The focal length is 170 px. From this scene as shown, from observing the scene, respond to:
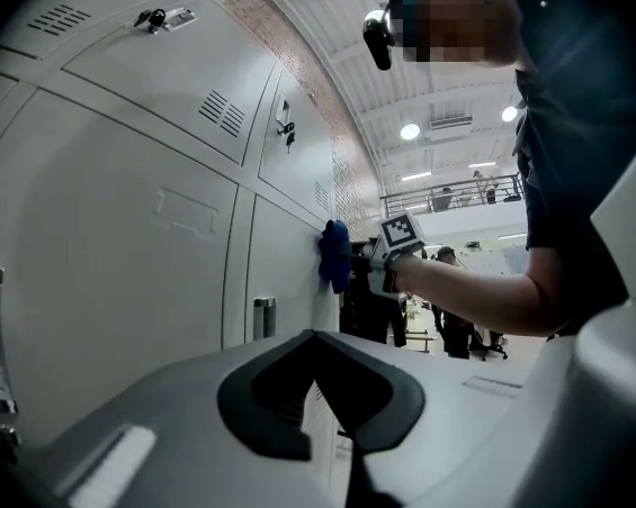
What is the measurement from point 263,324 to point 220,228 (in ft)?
0.441

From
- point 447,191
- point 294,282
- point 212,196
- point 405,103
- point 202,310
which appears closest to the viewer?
point 202,310

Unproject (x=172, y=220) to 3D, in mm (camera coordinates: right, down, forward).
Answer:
(-135, -31, 127)

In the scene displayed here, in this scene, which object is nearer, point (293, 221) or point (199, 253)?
point (199, 253)

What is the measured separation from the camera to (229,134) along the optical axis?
0.188 meters

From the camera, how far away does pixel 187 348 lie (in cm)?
12.3

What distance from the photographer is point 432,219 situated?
3.945 meters

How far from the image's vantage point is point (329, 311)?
1.245ft

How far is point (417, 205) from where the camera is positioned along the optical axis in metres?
4.467

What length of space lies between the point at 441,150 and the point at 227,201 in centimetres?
590.5

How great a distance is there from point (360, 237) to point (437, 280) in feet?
6.954

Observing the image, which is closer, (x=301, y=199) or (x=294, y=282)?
(x=294, y=282)

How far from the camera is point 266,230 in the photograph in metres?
0.239

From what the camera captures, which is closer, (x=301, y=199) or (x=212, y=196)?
(x=212, y=196)

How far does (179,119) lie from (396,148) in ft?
17.592

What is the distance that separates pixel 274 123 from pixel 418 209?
5.278m

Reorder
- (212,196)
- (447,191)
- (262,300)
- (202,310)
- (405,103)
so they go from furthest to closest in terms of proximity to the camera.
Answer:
(447,191) → (405,103) → (262,300) → (212,196) → (202,310)

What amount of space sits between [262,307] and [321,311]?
165 millimetres

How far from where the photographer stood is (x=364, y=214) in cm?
266.9

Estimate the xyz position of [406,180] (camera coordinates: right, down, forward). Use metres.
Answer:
(2.799, -2.307, 4.745)

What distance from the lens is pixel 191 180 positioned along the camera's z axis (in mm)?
145

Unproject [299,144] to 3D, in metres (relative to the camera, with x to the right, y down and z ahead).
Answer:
(-0.042, -0.263, 0.362)

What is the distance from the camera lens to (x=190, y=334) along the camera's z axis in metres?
0.129
